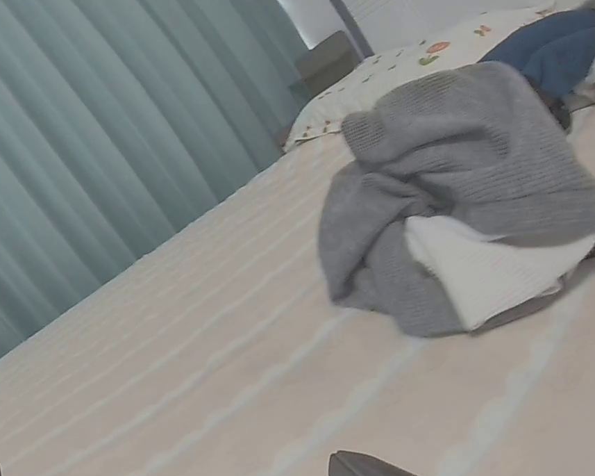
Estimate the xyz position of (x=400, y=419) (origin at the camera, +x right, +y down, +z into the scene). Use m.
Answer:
(0.062, 0.096, 0.193)

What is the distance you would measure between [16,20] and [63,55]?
248mm

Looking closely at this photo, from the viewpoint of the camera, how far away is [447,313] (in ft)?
0.750

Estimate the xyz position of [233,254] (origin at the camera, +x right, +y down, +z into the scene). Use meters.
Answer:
(-0.102, 0.027, 0.586)

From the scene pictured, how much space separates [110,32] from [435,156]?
137.9cm

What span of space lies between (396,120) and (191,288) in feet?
1.280

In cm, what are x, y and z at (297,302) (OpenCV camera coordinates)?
(0.1, 6.2, 35.7)

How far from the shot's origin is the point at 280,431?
0.217m

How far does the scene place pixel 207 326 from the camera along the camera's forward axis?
0.398 meters

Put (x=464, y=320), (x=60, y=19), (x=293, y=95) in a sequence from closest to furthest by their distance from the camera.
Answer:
(x=464, y=320) < (x=60, y=19) < (x=293, y=95)

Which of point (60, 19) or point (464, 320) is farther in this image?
point (60, 19)

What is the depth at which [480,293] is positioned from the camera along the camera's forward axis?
0.715ft

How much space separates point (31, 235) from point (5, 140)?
382 millimetres

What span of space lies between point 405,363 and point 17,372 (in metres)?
0.801

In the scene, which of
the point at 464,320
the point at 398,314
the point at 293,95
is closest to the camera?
the point at 464,320

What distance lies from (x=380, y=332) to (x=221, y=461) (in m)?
0.143

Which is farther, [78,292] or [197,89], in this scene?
[197,89]

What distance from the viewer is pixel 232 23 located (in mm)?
1403

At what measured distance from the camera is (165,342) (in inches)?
16.07

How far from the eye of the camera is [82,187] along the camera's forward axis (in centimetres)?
116.1

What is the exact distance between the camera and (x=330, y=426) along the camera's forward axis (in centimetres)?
20.7

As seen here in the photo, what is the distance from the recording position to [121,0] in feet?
3.801

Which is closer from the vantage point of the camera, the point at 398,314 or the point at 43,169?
the point at 398,314
